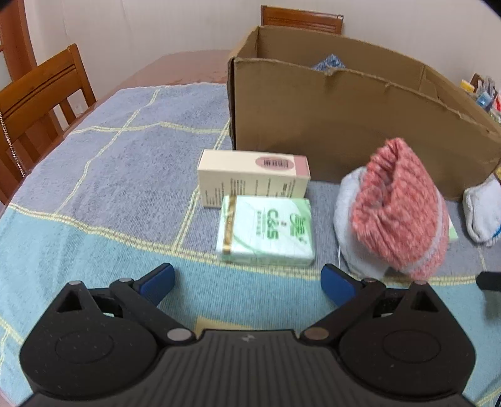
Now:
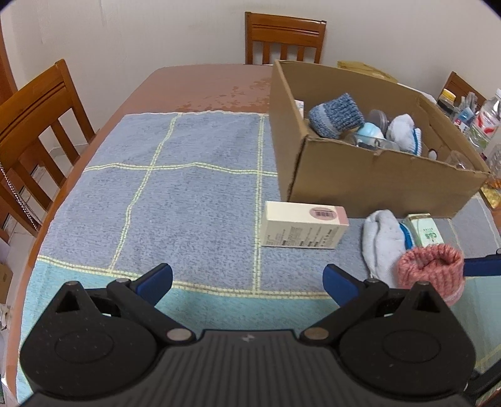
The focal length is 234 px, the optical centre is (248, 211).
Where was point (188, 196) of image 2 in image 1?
[143, 151]
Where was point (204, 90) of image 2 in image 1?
[200, 68]
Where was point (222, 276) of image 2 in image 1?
[146, 228]
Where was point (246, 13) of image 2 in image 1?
[262, 7]
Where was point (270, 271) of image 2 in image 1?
[200, 228]
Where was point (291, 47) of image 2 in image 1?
hidden
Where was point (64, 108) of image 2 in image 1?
[74, 89]
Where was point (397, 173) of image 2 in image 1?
[371, 109]
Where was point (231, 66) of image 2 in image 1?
hidden
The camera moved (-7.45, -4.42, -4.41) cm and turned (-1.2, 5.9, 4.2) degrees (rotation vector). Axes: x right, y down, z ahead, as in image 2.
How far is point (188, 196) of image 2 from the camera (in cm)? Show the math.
Match in image 1: (143, 151)
Lens distortion: too large to triangulate
Depth by eye: about 26.3 cm
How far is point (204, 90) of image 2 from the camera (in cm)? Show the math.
Match in image 1: (200, 68)
Lens distortion: too large to triangulate
Depth by eye: about 45.4 cm
